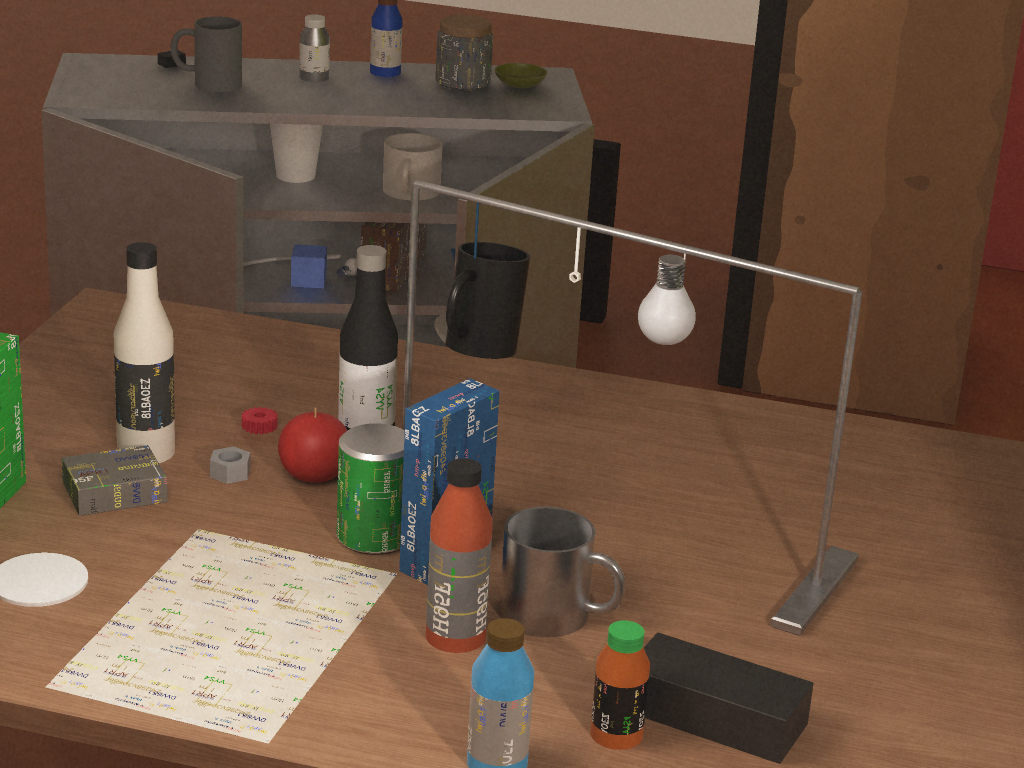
[request] From the camera, how far is the box at pixel [725, 698]?
[reply] ~5.7 feet.
[request] Let me know the depth of the bottle at pixel [621, 688].
[reply] ~5.7 feet.
[request] Camera-wise, pixel [700, 202] or pixel [266, 9], which is closer?
[reply] Pixel [700, 202].
[request] Looking at this photo, what's the depth of the coaster at pixel [41, 579]?
[reply] ~6.3 feet.
[request] Could you estimate how far pixel [285, 600] is from the camera?
[reply] ~6.3 feet.
[request] Going by depth from the camera, is pixel [161, 459] the nearer one relative to pixel [346, 694]? (Y/N)
[reply] N.
